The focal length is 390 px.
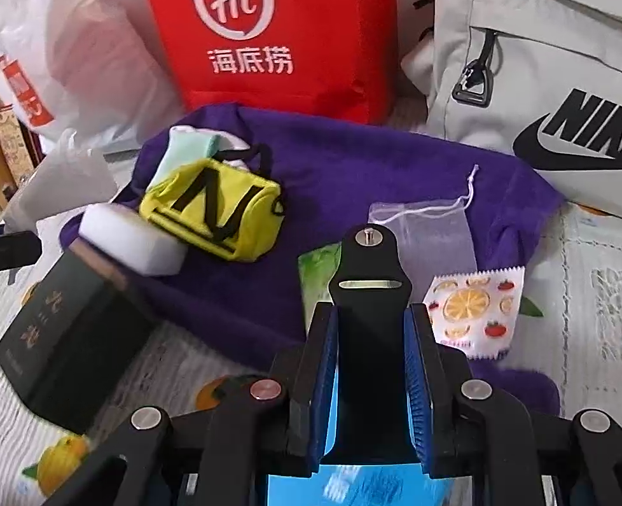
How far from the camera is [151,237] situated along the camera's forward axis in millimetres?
263

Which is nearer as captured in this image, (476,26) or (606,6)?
(606,6)

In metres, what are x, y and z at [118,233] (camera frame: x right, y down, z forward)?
(-0.141, -0.011, 0.261)

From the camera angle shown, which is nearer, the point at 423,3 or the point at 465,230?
the point at 465,230

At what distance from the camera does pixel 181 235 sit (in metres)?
0.287

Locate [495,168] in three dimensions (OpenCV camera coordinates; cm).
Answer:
(14.4, -6.5, 27.8)

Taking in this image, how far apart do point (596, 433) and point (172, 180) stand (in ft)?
1.012

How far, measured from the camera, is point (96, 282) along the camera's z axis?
23.8 cm

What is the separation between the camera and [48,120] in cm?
36.6

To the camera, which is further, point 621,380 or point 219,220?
point 219,220

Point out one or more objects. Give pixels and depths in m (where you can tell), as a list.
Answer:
- yellow pouch (215, 214): 0.294 m
- mesh pouch (426, 228)
- fruit-print sachet (474, 305): 0.214 m

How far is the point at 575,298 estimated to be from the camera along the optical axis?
0.758ft

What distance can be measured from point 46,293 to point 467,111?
0.355 m

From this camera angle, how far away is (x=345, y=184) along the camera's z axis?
1.092ft

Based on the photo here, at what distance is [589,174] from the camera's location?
244 mm

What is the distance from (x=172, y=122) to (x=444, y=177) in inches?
12.91

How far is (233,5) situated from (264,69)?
7.0cm

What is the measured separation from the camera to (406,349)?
4.28 inches
